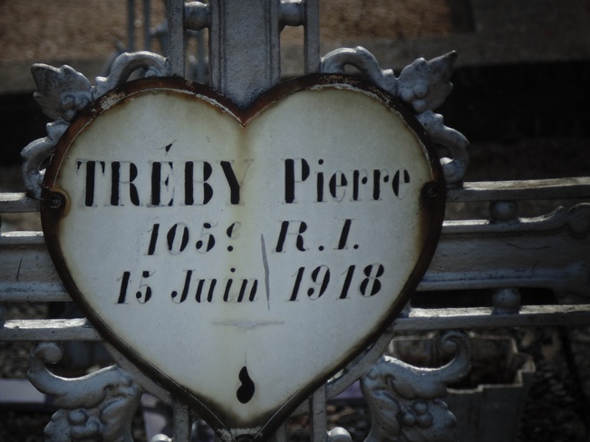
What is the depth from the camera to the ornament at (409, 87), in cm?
252.0
